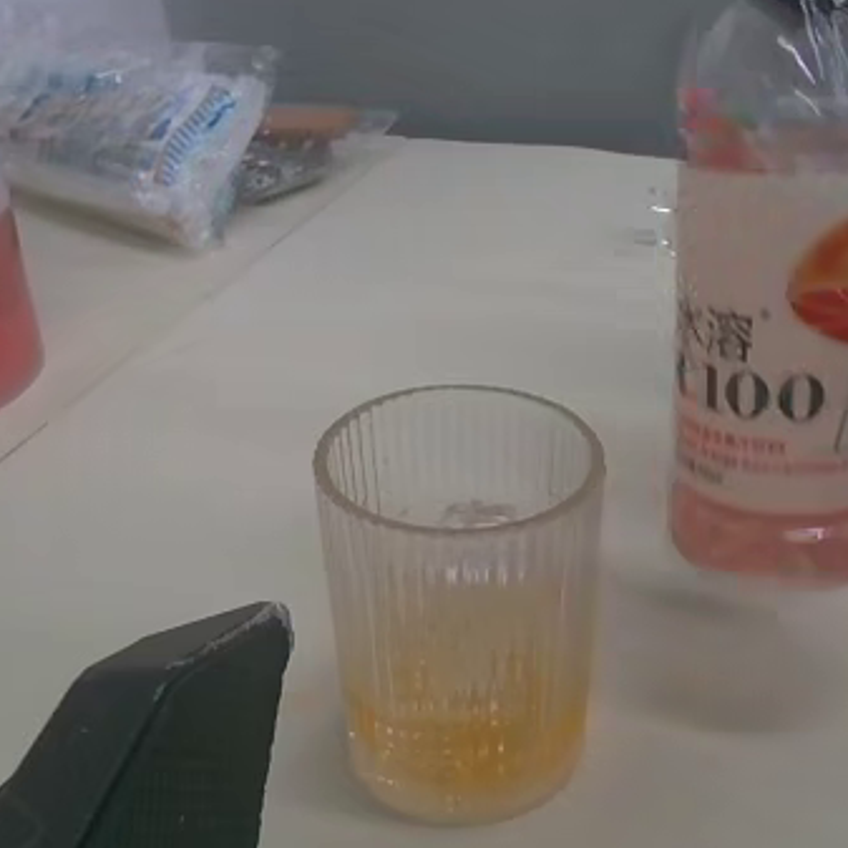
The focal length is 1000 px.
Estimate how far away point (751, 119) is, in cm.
22.2
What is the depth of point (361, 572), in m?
0.224
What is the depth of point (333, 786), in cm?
26.8
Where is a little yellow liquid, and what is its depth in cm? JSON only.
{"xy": [459, 738], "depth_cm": 24.5}
